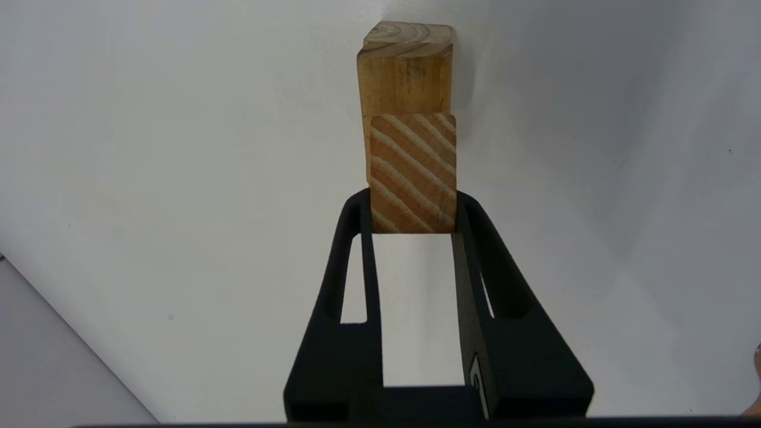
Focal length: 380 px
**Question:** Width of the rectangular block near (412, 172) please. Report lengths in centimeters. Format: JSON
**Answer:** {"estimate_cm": 2.4}

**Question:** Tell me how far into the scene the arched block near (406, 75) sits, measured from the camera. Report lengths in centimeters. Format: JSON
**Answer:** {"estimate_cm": 10.2}

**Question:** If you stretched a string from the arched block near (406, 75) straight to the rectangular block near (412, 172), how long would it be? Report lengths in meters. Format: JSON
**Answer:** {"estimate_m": 0.026}

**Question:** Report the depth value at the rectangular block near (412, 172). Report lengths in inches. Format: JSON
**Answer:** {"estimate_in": 4.1}

